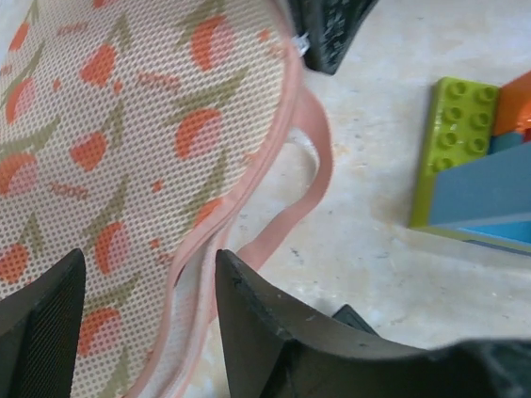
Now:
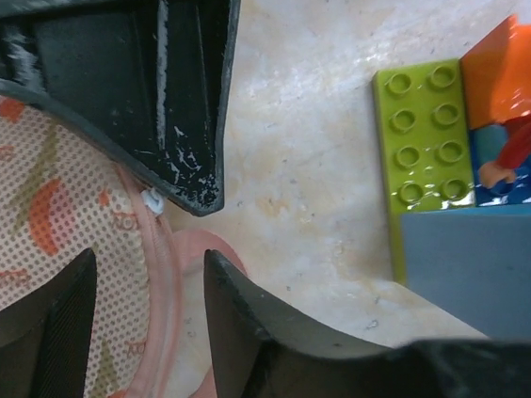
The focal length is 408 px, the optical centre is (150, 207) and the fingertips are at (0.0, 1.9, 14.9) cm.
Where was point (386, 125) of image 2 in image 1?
[440, 114]
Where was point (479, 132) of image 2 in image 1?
[499, 137]
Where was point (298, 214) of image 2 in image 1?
[354, 161]
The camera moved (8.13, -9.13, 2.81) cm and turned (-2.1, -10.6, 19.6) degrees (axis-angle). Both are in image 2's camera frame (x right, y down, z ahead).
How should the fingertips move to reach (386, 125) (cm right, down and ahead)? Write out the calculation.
Same point in image 1: (440, 114)
Lens distortion: small
Corrected for the turn = (440, 114) rotated by (2.1, 10.6, -19.6) degrees = (513, -41)
Disparity in y = -41 − 125 = -166 px
Pixels from centre = -41 − 207 = -248 px
Depth = (focal length × move down − pixels from centre × move ahead) ÷ disparity = (408 × (-9.13) − (-248) × 2.81) ÷ (-166) = (-3725.04 − (-696.88)) ÷ (-166) = -3028.16 ÷ (-166) = 18.2 cm
Right of the camera = (x − centre x) × depth ÷ focal length = (386 − 150) × 18.2 ÷ 408 = 10.5 cm
Down from the camera = (y − centre y) × depth ÷ focal length = (125 − 207) × 18.2 ÷ 408 = -3.7 cm
From the fingertips = (right, down, depth) − fingertips = (10.5, -3.7, 18.2) − (0.0, 1.9, 14.9) = (10.5, -5.6, 3.3) cm
Between the fingers? no
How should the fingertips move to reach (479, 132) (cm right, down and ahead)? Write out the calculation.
Same point in image 1: (499, 137)
Lens distortion: small
Corrected for the turn = (499, 137) rotated by (2.1, 10.6, -19.6) degrees = (601, -47)
Disparity in y = -47 − 132 = -179 px
Pixels from centre = -47 − 207 = -254 px
Depth = (focal length × move down − pixels from centre × move ahead) ÷ disparity = (408 × (-9.13) − (-254) × 2.81) ÷ (-179) = (-3725.04 − (-713.74)) ÷ (-179) = -3011.3 ÷ (-179) = 16.8 cm
Right of the camera ≈ 13.7 cm
Down from the camera ≈ -3.2 cm
From the fingertips = (right, down, depth) − fingertips = (13.7, -3.2, 16.8) − (0.0, 1.9, 14.9) = (13.7, -5.1, 1.9) cm
Between the fingers? no
